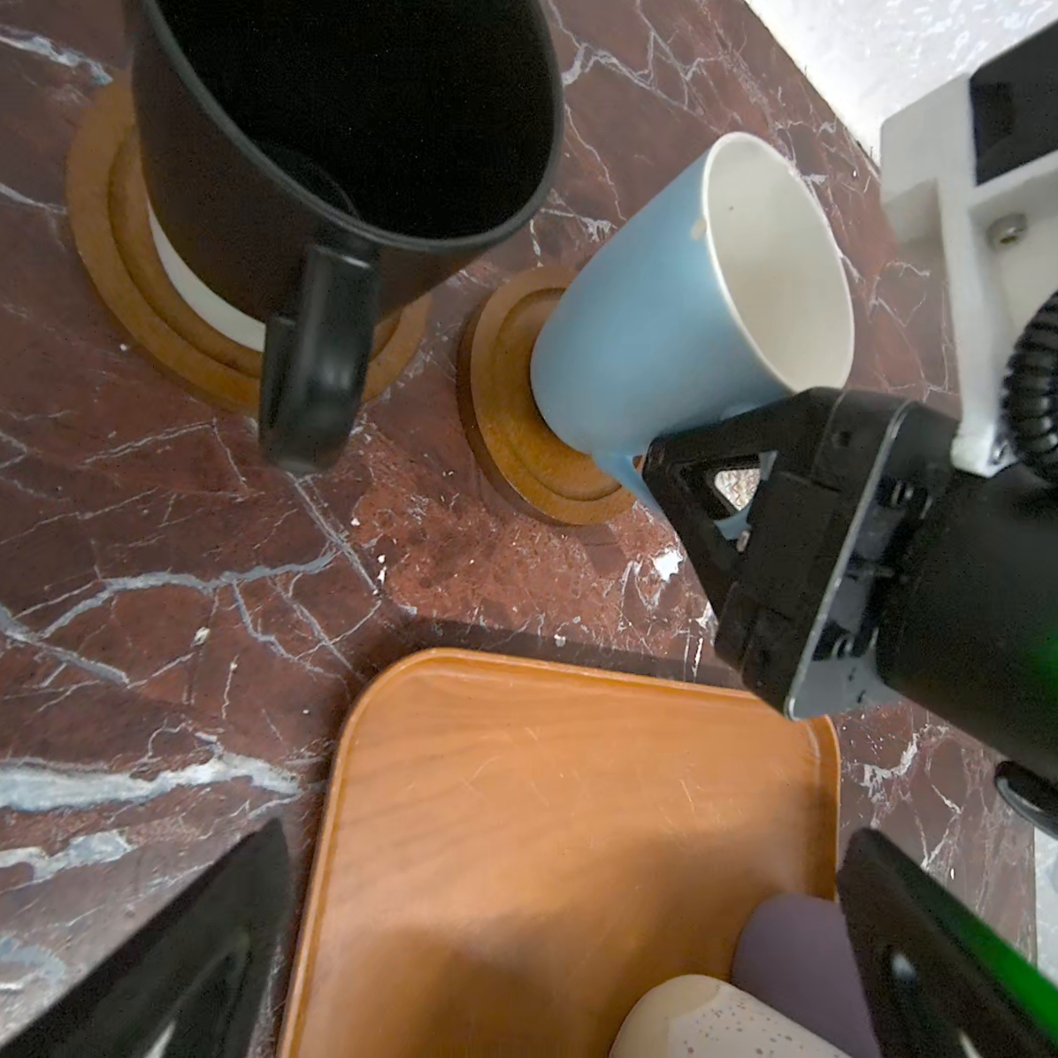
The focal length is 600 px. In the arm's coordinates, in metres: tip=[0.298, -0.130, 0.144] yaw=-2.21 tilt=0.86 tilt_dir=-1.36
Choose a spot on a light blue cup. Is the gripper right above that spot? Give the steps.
Light blue cup: at (703, 318)
Going straight down, the gripper lands at: (308, 737)
Error right in the image ~ 0.070 m
Error up in the image ~ 0.116 m
Image right, in the arm's axes = (cos(yaw), sin(yaw)) = (cos(-2.21), sin(-2.21)) = (-0.597, -0.803)
Image up, in the arm's axes = (-sin(yaw), cos(yaw)) = (0.803, -0.597)
Move = error right * image right + error up * image up = 0.070 * (-0.597, -0.803) + 0.116 * (0.803, -0.597) = (0.051, -0.125) m
Target = tip + move = (0.298, -0.130) + (0.051, -0.125) = (0.349, -0.255) m
Length of the move = sqrt(0.051**2 + (-0.125)**2) = 0.135 m
Lined up (within 0.02 m)? 0.135 >= 0.02, so no
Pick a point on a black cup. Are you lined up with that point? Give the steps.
Black cup: at (349, 126)
Going straight down, the gripper lands at: (308, 737)
Error right in the image ~ -0.009 m, after correcting for the viewing angle (in raw pixels, the point is right of the landing spot)
Error up in the image ~ 0.179 m
Image right, in the arm's axes = (cos(yaw), sin(yaw)) = (cos(-2.21), sin(-2.21)) = (-0.597, -0.803)
Image up, in the arm's axes = (-sin(yaw), cos(yaw)) = (0.803, -0.597)
Move = error right * image right + error up * image up = -0.009 * (-0.597, -0.803) + 0.179 * (0.803, -0.597) = (0.149, -0.100) m
Target = tip + move = (0.298, -0.130) + (0.149, -0.100) = (0.447, -0.230) m
Length of the move = sqrt(0.149**2 + (-0.100)**2) = 0.179 m
Lined up (within 0.02 m)? 0.179 >= 0.02, so no
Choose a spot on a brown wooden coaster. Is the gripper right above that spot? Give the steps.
Brown wooden coaster: at (550, 477)
Going straight down, the gripper lands at: (308, 737)
Error right in the image ~ 0.092 m
Error up in the image ~ 0.093 m
Image right, in the arm's axes = (cos(yaw), sin(yaw)) = (cos(-2.21), sin(-2.21)) = (-0.597, -0.803)
Image up, in the arm's axes = (-sin(yaw), cos(yaw)) = (0.803, -0.597)
Move = error right * image right + error up * image up = 0.092 * (-0.597, -0.803) + 0.093 * (0.803, -0.597) = (0.020, -0.129) m
Target = tip + move = (0.298, -0.130) + (0.020, -0.129) = (0.318, -0.259) m
Length of the move = sqrt(0.020**2 + (-0.129)**2) = 0.131 m
Lined up (within 0.02 m)? 0.131 >= 0.02, so no
